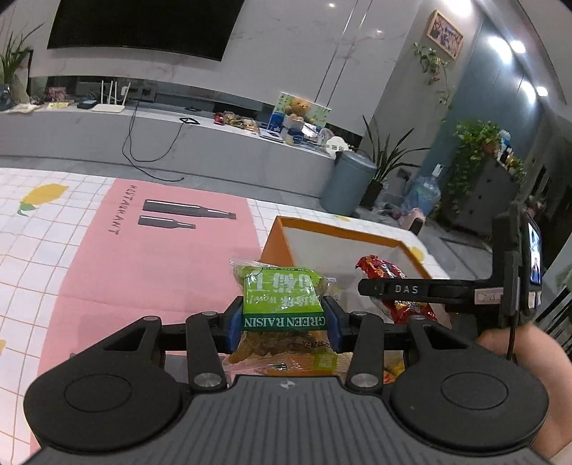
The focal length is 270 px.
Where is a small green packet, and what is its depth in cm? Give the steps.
Position in the image: (281, 299)
Endpoints: (243, 299), (318, 299)
Size in pixels = 318 − 243 = 75 px
Actual size ≈ 3.7 cm
Depth = focal length × actual size / size in pixels = 270 × 3.7 / 75 = 13.3 cm
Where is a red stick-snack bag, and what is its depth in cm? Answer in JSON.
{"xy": [374, 267], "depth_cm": 28.6}
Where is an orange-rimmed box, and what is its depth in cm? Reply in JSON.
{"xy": [326, 249], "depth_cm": 35.6}
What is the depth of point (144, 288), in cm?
29.4
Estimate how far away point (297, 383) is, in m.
0.061
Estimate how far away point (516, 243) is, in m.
0.134
